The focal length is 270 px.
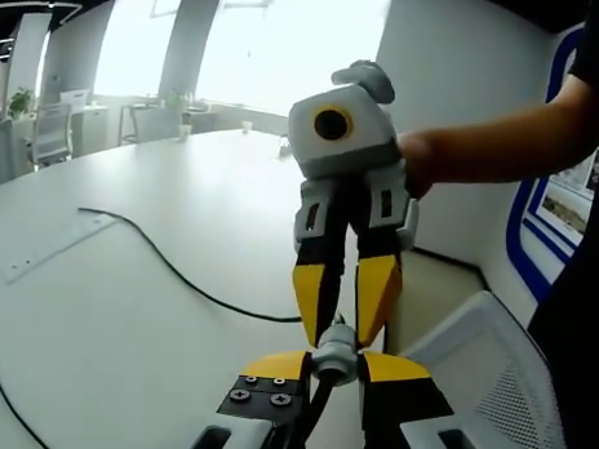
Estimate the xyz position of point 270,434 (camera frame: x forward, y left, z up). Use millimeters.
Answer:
(59, 10, -58)

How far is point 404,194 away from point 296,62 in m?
2.615

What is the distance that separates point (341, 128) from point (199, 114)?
9.359ft

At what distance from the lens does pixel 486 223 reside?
80.85 inches

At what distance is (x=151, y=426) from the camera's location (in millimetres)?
189

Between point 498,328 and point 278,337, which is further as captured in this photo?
point 278,337

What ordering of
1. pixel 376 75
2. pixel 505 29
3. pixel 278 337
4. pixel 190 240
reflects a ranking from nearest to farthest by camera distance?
pixel 376 75 → pixel 278 337 → pixel 190 240 → pixel 505 29

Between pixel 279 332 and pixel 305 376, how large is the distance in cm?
28.4

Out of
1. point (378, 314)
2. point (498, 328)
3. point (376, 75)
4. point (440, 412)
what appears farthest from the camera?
point (498, 328)

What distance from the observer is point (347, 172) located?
0.664ft

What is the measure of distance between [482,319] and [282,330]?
0.856ft

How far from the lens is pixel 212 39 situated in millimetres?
2476

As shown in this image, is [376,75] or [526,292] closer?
[376,75]

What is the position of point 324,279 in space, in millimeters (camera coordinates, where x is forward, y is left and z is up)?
(155, -14, -32)

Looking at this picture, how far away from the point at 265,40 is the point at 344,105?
2819 mm

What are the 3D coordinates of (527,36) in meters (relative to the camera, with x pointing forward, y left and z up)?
(1.289, -1.881, 1.677)

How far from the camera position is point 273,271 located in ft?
1.594

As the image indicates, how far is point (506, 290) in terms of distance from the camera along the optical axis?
1655 mm

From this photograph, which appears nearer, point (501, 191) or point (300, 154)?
point (300, 154)

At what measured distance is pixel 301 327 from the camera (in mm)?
375

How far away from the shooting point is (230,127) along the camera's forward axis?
2693mm

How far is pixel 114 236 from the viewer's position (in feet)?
1.522

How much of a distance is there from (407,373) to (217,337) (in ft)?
0.979
